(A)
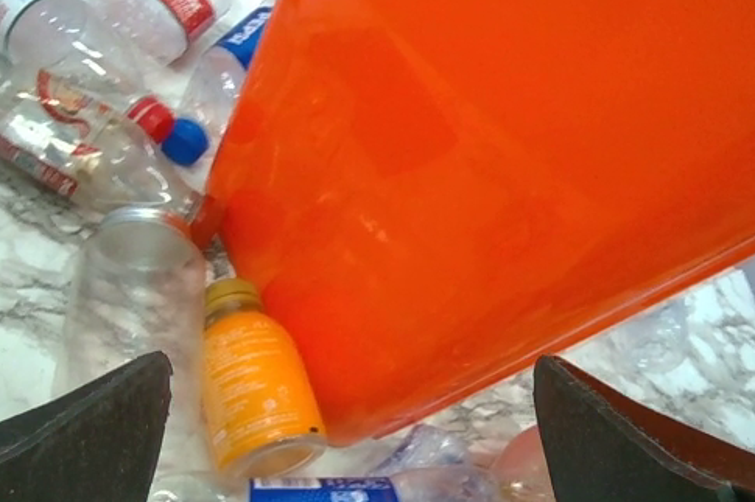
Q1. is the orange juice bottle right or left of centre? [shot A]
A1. left

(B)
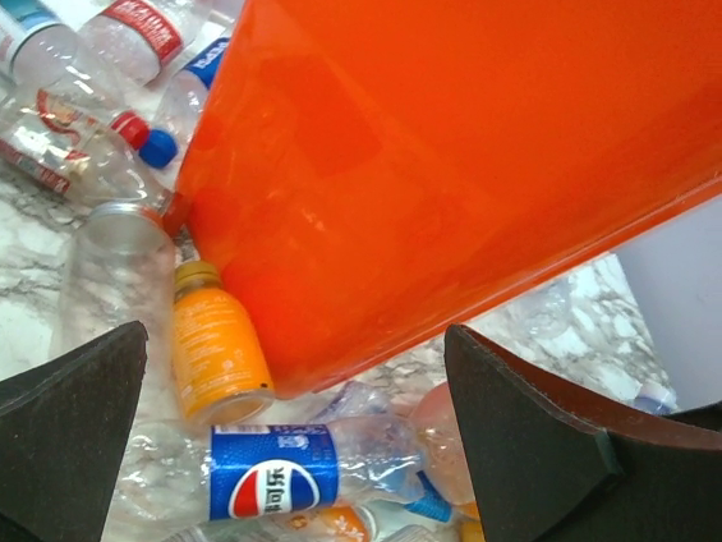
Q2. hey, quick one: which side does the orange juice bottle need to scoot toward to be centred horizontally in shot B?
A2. right

